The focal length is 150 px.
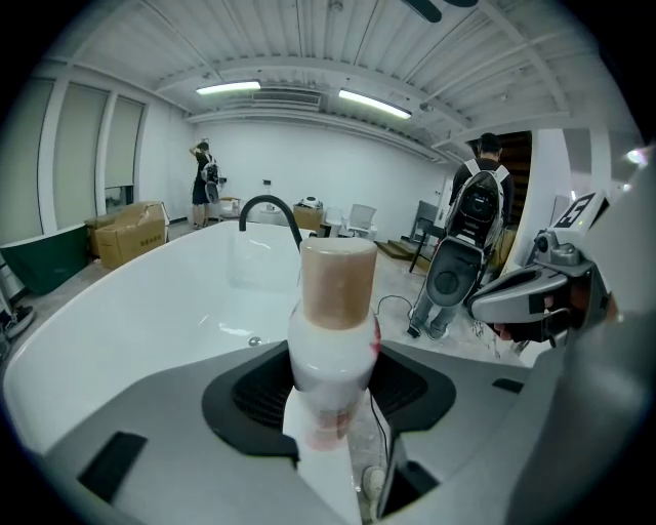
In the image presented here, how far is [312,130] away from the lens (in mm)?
2775

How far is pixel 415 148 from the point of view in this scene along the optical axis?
2.698 meters

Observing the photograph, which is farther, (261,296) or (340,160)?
(340,160)

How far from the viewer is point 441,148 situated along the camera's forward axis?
250.2 centimetres

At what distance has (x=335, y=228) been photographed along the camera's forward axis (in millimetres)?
3191

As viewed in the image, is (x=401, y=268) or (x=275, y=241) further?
(x=401, y=268)

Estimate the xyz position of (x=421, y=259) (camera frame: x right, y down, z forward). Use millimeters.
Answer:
(1915, -72, 2887)

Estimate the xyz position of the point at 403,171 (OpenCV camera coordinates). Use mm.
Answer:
(1840, -2239, 3248)

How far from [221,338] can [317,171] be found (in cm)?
350.1

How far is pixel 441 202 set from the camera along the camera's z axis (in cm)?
355.4

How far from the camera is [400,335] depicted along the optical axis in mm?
1156

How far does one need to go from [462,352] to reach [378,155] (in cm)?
388.8

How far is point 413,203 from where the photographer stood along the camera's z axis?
358.6 centimetres

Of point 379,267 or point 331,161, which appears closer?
point 379,267

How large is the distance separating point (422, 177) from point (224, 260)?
4.484 m

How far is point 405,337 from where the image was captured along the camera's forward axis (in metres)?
1.142

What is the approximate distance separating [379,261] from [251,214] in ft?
10.066

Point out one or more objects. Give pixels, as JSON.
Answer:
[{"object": "white bottle", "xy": [329, 355]}]
